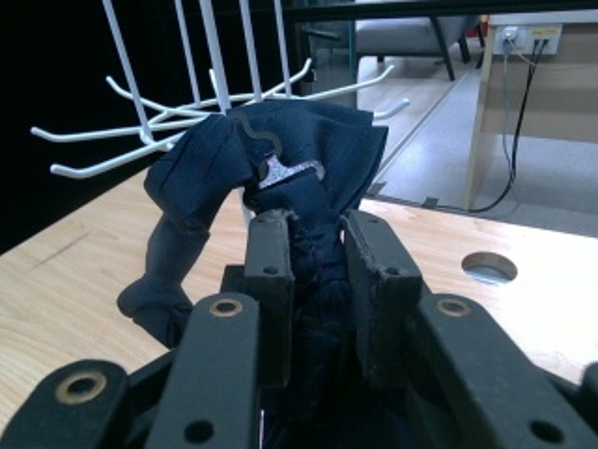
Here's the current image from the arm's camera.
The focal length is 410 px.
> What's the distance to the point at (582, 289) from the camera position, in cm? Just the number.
36.8
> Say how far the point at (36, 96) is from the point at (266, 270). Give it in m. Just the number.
1.251
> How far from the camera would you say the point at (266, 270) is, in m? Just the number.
0.076
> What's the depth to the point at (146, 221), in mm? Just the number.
542
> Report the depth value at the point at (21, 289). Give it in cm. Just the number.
45.0
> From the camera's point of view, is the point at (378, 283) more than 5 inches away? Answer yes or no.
no
